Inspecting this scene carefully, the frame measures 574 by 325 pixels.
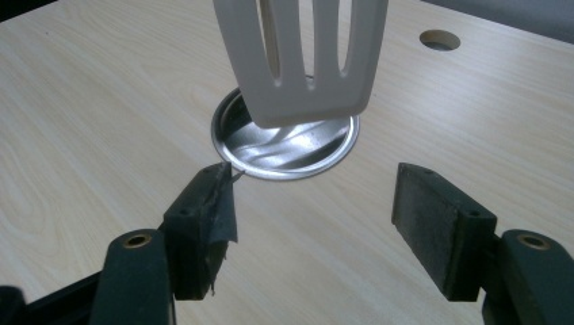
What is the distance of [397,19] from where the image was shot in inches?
16.12

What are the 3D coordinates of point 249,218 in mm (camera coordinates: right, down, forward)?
(-30, 46, 238)

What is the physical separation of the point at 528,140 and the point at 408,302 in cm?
20.0

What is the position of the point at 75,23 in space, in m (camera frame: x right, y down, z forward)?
(-0.317, -0.208, 0.438)

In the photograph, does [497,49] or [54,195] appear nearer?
[54,195]

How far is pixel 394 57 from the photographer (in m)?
0.357

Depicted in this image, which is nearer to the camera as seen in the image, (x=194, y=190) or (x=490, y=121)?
(x=194, y=190)

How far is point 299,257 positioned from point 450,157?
0.538 ft

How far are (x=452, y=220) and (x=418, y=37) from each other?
38.1cm

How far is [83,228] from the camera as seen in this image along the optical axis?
0.784ft

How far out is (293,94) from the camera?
14.4cm

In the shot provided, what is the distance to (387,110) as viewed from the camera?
0.303 metres

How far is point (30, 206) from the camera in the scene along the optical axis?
0.253 metres

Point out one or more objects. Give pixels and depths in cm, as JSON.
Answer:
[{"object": "table", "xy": [102, 102], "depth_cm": 32.9}]

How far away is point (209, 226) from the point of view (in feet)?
0.242

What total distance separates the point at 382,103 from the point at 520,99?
144mm

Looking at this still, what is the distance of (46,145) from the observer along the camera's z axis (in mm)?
294

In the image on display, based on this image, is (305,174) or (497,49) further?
(497,49)
